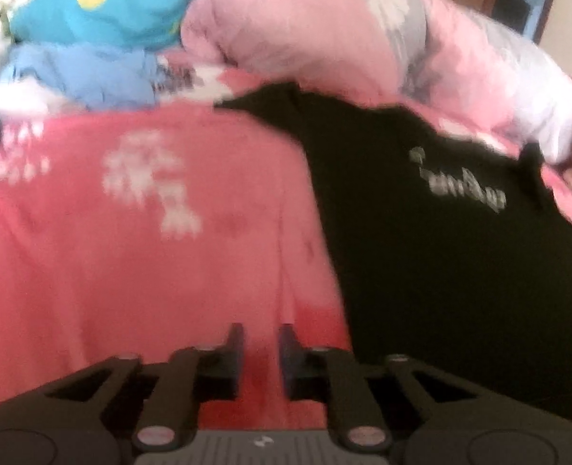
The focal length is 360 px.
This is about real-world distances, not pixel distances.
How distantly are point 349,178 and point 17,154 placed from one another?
1.059ft

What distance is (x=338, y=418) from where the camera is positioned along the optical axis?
2.60 inches

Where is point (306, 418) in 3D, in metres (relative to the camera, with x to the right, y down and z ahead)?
(0.011, 0.092, 0.161)

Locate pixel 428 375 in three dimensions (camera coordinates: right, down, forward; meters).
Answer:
(0.039, 0.037, 0.085)

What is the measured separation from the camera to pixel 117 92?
35.6 cm

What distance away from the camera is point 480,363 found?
210 millimetres

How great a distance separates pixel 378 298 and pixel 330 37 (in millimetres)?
476

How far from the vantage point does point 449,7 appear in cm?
58.7

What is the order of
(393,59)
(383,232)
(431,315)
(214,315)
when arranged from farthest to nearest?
1. (393,59)
2. (383,232)
3. (431,315)
4. (214,315)

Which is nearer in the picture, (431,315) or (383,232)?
(431,315)

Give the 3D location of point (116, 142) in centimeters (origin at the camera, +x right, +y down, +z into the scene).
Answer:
(-15.8, -8.7, 30.4)

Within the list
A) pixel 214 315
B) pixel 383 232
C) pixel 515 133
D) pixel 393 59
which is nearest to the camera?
pixel 214 315

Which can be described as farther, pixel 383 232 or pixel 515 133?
pixel 515 133

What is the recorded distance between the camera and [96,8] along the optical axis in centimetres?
42.4

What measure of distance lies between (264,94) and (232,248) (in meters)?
0.32

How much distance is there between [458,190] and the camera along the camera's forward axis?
1.343ft

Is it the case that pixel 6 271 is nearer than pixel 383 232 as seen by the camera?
Yes

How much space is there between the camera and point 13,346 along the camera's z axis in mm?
133

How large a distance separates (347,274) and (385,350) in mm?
62

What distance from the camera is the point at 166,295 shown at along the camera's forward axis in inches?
7.38

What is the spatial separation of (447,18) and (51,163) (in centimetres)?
72.4

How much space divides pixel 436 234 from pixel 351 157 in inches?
5.18

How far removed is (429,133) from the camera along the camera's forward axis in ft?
1.69
